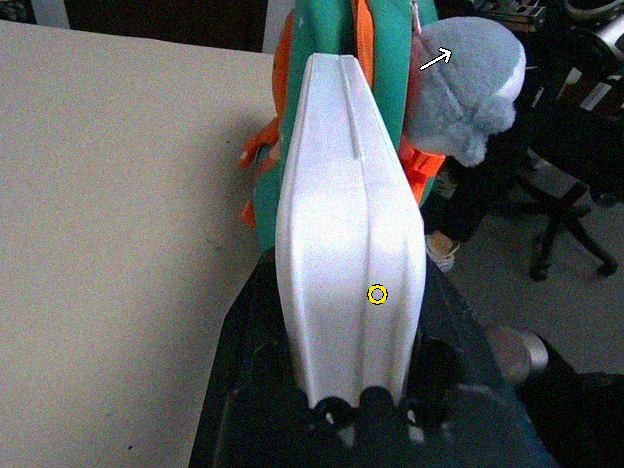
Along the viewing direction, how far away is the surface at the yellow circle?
7.7 cm
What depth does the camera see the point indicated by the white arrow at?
22.3 cm
